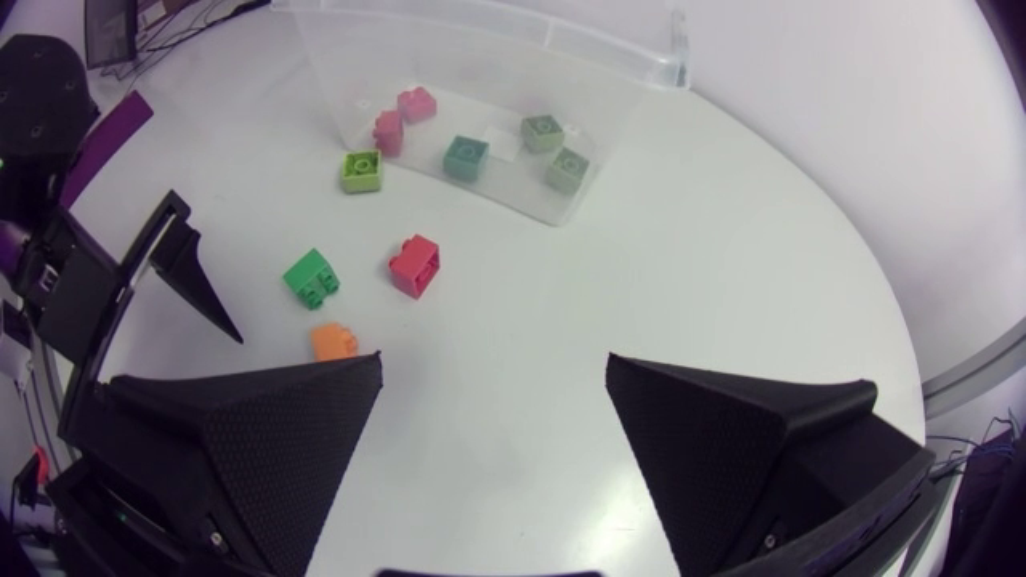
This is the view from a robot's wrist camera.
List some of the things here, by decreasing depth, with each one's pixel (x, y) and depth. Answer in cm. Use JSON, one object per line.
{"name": "teal toy brick", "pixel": [361, 172], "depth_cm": 28.7}
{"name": "pink toy brick", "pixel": [388, 132], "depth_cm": 27.9}
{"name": "teal toy brick", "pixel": [465, 159], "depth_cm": 27.3}
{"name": "red toy brick", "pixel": [388, 122], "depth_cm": 26.8}
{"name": "pink toy brick", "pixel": [416, 106], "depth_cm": 24.2}
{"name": "teal toy brick", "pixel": [568, 170], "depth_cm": 23.7}
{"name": "pink toy brick", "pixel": [417, 263], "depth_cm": 23.6}
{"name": "teal toy brick", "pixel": [311, 278], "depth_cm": 22.2}
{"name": "teal toy brick", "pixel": [539, 133], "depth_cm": 22.0}
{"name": "orange toy brick", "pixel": [331, 342], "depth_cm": 20.3}
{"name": "clear plastic bin", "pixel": [488, 66], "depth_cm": 18.6}

